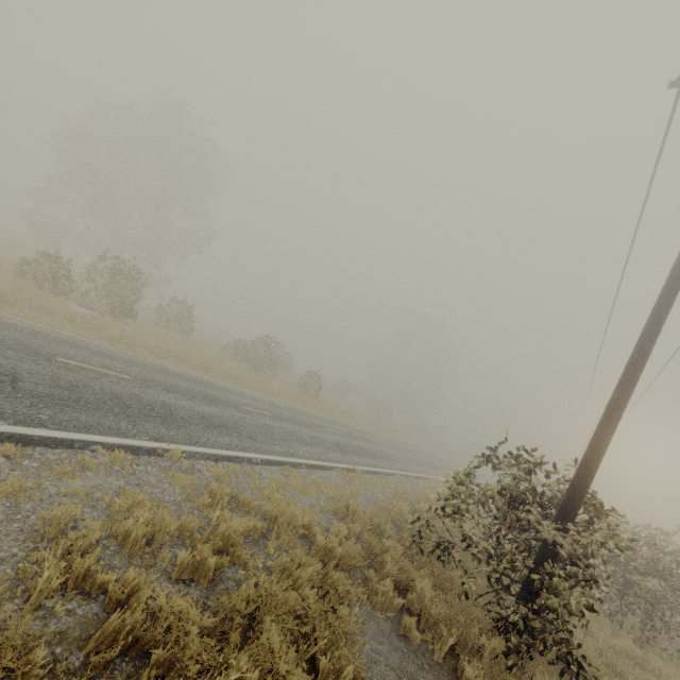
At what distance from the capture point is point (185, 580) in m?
4.02

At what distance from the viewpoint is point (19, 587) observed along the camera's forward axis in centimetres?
303

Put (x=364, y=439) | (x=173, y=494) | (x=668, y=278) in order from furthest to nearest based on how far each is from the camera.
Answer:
(x=364, y=439)
(x=668, y=278)
(x=173, y=494)

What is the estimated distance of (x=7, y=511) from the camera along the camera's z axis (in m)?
3.71

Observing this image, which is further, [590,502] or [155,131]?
[155,131]

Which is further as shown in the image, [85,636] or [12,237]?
[12,237]

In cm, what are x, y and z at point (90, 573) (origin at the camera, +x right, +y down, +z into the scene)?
(-243, 228, 332)

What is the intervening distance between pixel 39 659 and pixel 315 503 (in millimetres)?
6147

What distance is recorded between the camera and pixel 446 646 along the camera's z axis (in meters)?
5.20

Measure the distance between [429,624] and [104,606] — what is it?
5.13 metres

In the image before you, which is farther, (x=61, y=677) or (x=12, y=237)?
(x=12, y=237)

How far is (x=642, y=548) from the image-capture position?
10344mm

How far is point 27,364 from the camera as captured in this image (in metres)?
6.89

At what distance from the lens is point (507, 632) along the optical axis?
17.9 feet

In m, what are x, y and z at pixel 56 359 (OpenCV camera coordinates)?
(-6.63, 0.46, 7.96)

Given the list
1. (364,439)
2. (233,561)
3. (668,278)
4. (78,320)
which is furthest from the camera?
(364,439)

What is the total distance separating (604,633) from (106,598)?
1145 cm

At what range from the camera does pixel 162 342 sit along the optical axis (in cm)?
1877

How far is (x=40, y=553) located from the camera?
10.8 ft

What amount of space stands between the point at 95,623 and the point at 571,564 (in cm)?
673

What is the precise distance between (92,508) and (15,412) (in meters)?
2.25
